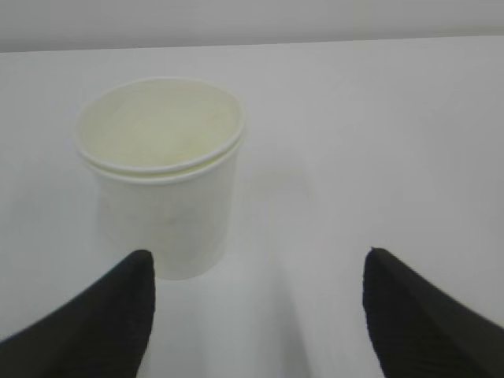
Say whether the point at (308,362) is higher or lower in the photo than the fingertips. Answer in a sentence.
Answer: The point at (308,362) is lower in the photo.
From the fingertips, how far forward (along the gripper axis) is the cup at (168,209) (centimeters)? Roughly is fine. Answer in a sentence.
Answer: Along where the gripper points, the separation between its tips and the cup at (168,209) is 5 centimeters.
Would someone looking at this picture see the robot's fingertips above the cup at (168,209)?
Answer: No.
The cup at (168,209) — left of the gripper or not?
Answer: Yes
